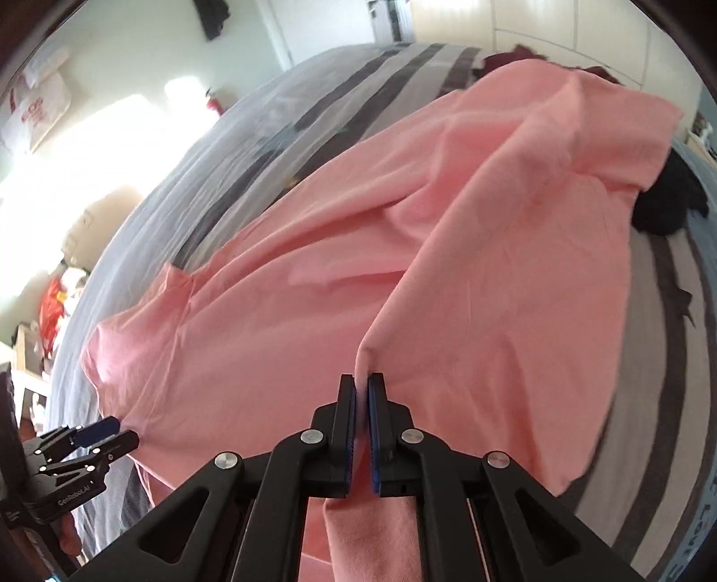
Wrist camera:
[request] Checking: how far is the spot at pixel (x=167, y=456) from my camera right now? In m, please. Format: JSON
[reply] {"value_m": 0.167}
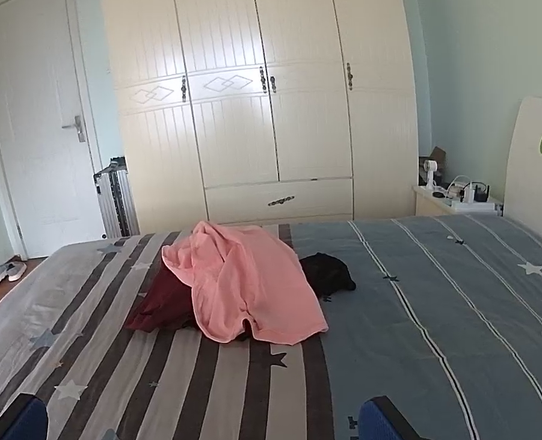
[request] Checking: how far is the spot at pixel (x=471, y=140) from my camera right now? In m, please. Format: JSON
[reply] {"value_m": 1.906}
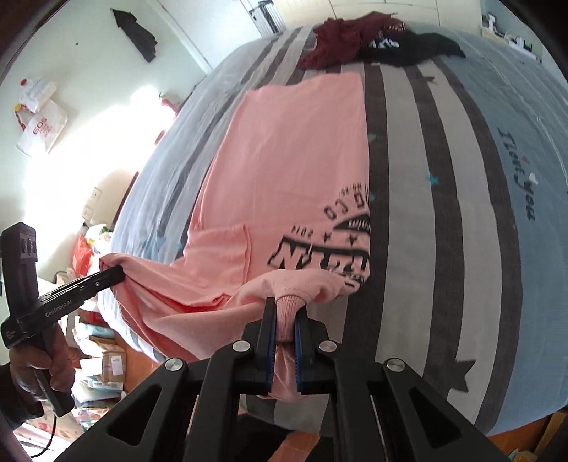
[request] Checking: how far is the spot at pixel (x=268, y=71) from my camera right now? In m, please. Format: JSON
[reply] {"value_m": 0.533}
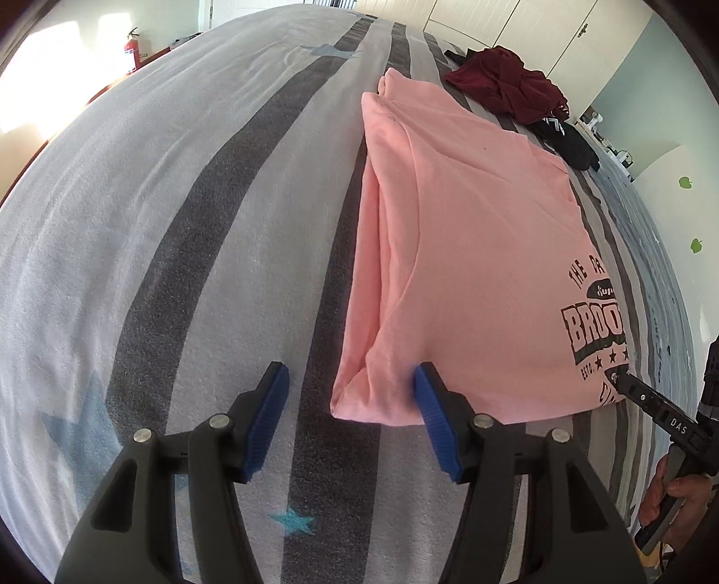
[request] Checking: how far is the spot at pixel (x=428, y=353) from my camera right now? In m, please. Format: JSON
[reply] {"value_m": 0.125}
